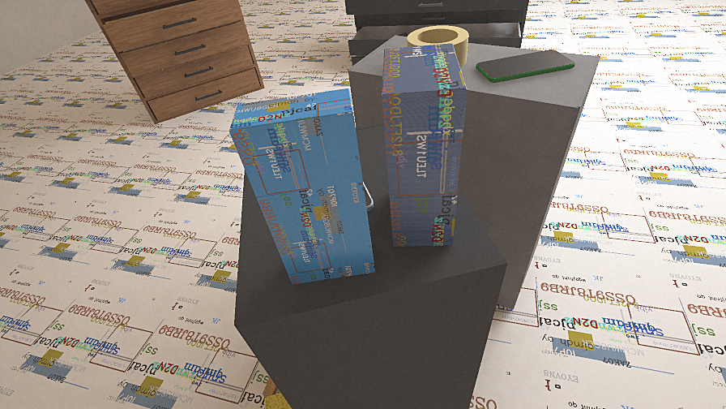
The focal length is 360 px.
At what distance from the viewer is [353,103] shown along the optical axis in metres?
0.773

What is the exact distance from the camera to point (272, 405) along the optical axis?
0.786 metres

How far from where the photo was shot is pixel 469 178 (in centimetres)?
73.2

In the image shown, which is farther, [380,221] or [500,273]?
[380,221]

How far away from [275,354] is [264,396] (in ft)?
1.784

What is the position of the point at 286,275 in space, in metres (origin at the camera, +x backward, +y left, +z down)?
(-0.378, 0.080, 0.074)

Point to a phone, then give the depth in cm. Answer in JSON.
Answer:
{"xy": [524, 66], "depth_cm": 63.9}

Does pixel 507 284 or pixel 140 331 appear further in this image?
pixel 140 331

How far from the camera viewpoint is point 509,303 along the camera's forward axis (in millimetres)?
911

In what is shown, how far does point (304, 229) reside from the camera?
1.038 ft

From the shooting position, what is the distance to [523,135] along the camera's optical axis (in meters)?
0.611

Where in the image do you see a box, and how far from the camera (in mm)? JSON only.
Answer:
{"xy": [423, 141], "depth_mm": 297}

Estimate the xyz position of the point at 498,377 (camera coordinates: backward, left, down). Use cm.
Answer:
(-80.8, -30.3, 38.6)

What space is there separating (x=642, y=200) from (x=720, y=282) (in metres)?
0.310

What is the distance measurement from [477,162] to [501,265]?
0.374 m

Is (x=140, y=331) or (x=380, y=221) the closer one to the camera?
(x=380, y=221)

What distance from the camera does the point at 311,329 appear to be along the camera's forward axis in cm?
36.7

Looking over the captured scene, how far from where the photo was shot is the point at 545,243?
106.3 cm

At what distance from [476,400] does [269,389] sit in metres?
0.459
